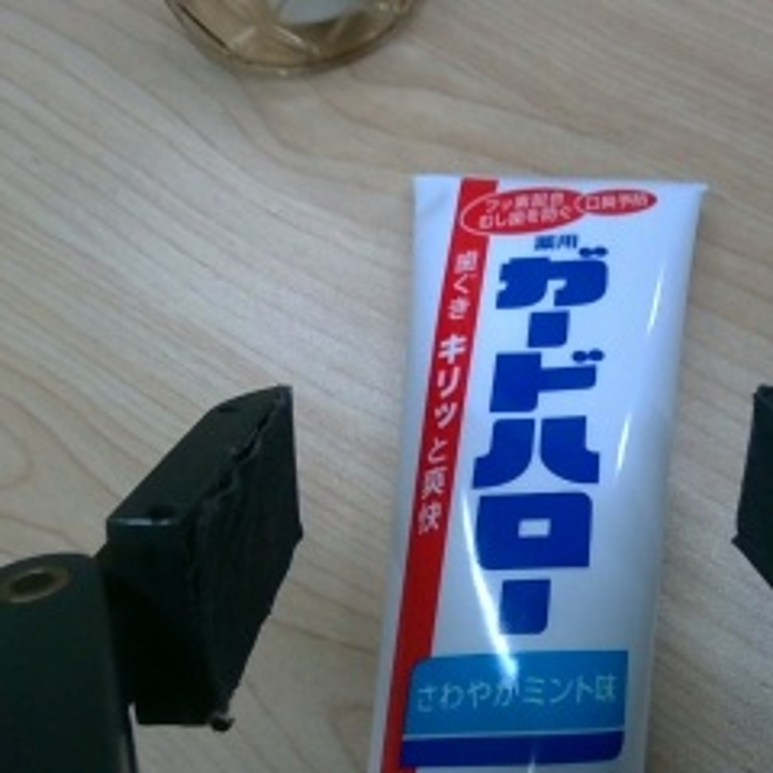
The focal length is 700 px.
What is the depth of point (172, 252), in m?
0.161
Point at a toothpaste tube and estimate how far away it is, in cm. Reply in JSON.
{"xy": [552, 256], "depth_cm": 12.9}
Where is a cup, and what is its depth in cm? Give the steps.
Pixel: (272, 37)
Endpoints: (191, 37), (384, 37)
Size in the image = 384 − 191 = 193 px
Physical size ≈ 5.0 cm
Depth = focal length × physical size / size in the image = 700 × 5.0 / 193 = 18.1 cm
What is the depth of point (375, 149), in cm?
16.5
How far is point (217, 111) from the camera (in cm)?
17.2
